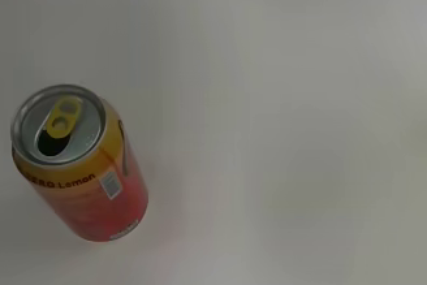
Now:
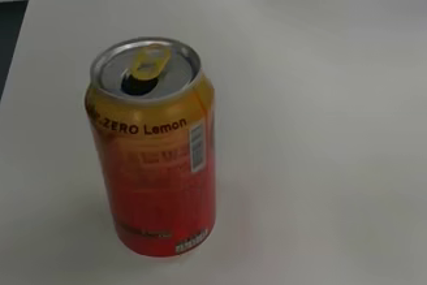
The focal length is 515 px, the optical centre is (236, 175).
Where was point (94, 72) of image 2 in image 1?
[14, 131]
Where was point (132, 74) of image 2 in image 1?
[47, 131]
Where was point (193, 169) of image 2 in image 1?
[110, 197]
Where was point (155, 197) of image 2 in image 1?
[82, 215]
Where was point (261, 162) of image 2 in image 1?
[195, 143]
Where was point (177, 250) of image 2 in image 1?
[113, 238]
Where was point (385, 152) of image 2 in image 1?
[312, 133]
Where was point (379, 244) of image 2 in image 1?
[286, 230]
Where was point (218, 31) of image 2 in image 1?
out of view
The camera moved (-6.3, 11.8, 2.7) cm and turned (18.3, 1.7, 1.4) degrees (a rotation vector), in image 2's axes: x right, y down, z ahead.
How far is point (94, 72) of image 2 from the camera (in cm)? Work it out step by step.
In image 1: (14, 131)
Lens distortion: small
Corrected for the turn = (14, 131) rotated by (-18.3, -1.7, -1.4) degrees = (-10, 304)
Shift in y = 304 − 72 = 232 px
Pixels from centre = 304 − 175 = 129 px
Depth = (focal length × move down − pixels from centre × move ahead) ÷ shift = (515 × 11.8 − 129 × 2.7) ÷ 232 = (6077 − 348.3) ÷ 232 = 5728.7 ÷ 232 = 24.7 cm
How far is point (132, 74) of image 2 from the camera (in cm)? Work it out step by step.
In image 1: (47, 131)
Lens distortion: small
Corrected for the turn = (47, 131) rotated by (-18.3, -1.7, -1.4) degrees = (25, 303)
Shift in y = 303 − 74 = 229 px
Pixels from centre = 303 − 175 = 128 px
Depth = (focal length × move down − pixels from centre × move ahead) ÷ shift = (515 × 11.8 − 128 × 2.7) ÷ 229 = (6077 − 345.6) ÷ 229 = 5731.4 ÷ 229 = 25.0 cm
